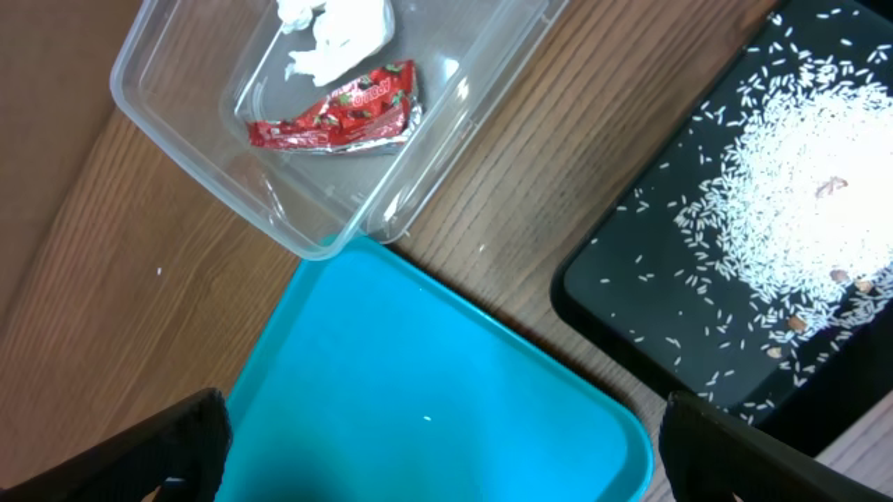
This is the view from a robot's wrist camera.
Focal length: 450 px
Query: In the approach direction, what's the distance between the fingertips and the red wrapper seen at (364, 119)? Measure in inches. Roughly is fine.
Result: 10 inches.
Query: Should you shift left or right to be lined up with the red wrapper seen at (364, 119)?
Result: From what I can see, left.
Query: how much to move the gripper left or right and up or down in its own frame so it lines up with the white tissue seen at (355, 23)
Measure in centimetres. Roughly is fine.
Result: The sideways and vertical offset from the gripper's axis to the white tissue seen at (355, 23) is 6 centimetres left and 8 centimetres up.
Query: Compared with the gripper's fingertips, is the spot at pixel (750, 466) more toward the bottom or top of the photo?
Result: The spot at pixel (750, 466) is closer to the bottom edge than the gripper's fingertips.
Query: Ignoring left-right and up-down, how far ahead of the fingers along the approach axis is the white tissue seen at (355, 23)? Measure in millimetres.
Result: The white tissue seen at (355, 23) is 272 millimetres ahead.
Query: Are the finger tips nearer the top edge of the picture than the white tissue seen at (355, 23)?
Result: No.
